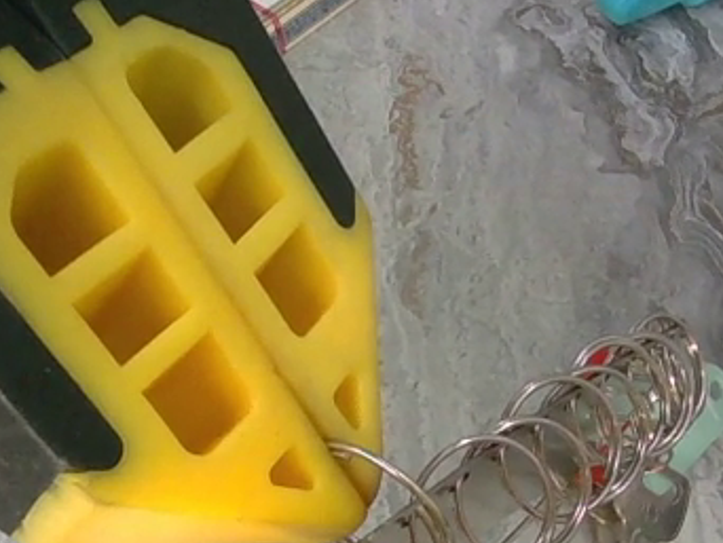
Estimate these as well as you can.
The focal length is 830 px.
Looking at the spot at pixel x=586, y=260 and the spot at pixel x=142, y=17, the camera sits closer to the spot at pixel x=142, y=17.
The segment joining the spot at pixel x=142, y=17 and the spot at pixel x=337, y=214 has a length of 3.2 centimeters.
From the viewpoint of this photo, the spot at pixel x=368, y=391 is 10.2 centimeters away.
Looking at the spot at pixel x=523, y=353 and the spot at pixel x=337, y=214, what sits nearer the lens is the spot at pixel x=337, y=214.
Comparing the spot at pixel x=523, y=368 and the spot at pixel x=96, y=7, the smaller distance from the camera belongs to the spot at pixel x=96, y=7.
